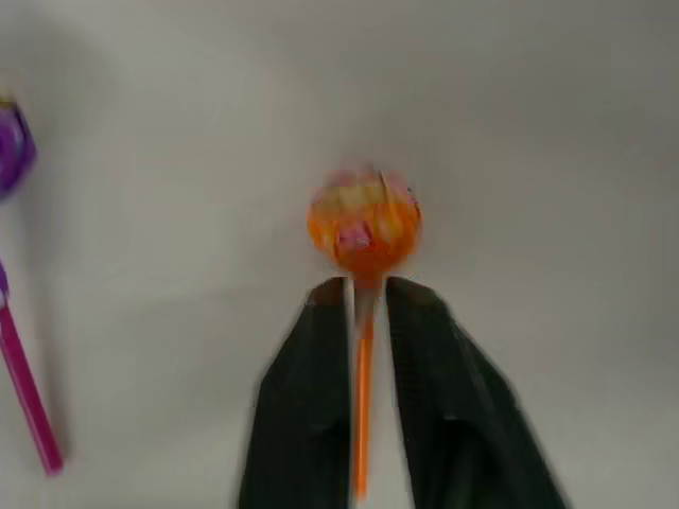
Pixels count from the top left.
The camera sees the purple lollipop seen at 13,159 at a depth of 10 cm.
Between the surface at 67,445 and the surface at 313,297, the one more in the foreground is the surface at 313,297.
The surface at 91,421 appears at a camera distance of 12 cm.
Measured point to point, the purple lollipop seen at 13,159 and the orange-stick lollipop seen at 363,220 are 9 cm apart.
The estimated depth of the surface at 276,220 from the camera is 11 cm.
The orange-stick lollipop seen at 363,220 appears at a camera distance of 10 cm.
